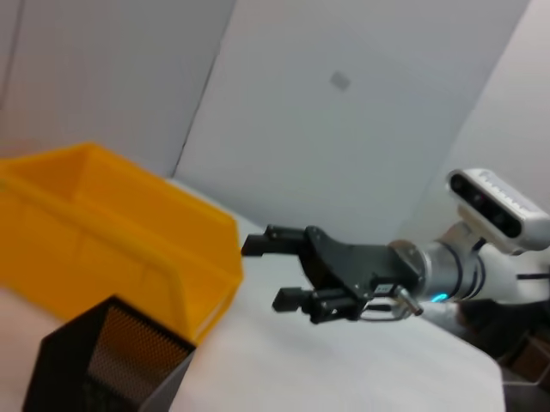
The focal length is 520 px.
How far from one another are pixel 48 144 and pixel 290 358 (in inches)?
14.14

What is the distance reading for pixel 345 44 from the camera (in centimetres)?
81.1

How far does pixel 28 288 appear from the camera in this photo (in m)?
0.486

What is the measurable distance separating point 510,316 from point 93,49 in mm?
2005

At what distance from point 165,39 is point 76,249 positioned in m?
0.355

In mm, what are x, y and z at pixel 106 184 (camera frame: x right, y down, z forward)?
(-177, -27, 570)

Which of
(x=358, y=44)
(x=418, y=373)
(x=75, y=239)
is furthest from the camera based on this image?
(x=358, y=44)

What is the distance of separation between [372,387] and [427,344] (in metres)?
0.179

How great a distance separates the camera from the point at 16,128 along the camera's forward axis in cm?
53.1

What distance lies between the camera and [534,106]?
2.607 meters

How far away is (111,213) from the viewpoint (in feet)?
1.895

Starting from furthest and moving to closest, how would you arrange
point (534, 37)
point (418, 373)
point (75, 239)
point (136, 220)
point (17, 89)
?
point (534, 37) > point (418, 373) > point (136, 220) > point (17, 89) > point (75, 239)

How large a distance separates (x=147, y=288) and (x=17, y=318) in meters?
0.130

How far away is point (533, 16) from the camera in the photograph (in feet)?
8.093

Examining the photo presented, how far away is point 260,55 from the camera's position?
2.753 feet

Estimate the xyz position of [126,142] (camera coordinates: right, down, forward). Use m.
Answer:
(-0.199, -0.092, 0.733)

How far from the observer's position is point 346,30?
0.805 meters

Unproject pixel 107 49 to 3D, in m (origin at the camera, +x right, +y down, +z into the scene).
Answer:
(-0.183, -0.181, 0.597)

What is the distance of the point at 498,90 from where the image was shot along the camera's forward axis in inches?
103.16

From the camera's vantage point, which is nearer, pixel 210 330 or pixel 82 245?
pixel 82 245

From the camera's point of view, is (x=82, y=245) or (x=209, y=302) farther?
(x=209, y=302)

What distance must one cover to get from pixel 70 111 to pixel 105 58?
0.237ft

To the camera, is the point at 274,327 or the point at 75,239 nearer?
the point at 75,239
